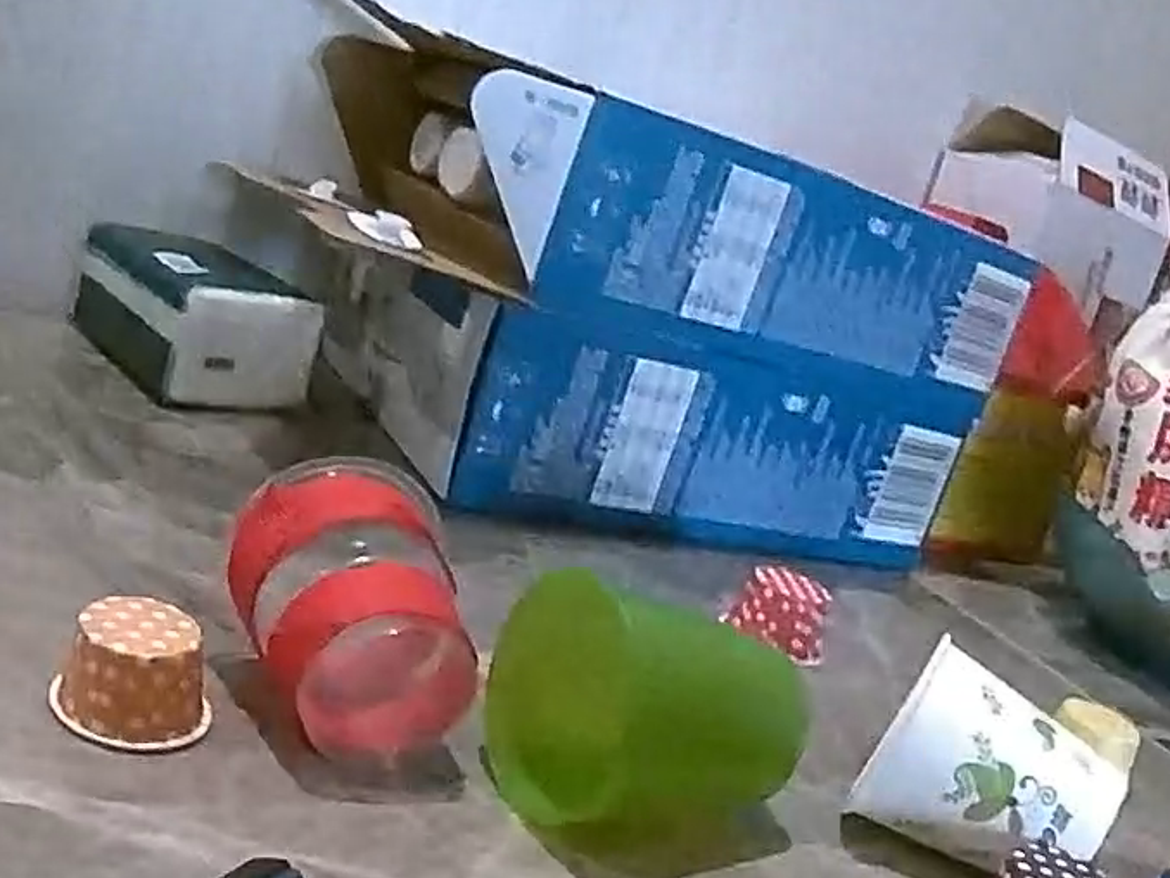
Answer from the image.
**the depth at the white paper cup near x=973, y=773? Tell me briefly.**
About 40.2cm.

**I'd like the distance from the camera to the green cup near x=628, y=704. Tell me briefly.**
The camera is 34.3cm from the green cup near x=628, y=704.

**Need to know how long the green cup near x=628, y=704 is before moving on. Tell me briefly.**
Around 9.5cm long.

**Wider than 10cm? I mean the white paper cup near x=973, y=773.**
Nope

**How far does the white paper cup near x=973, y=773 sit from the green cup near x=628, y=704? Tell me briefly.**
They're about 12.3cm apart.

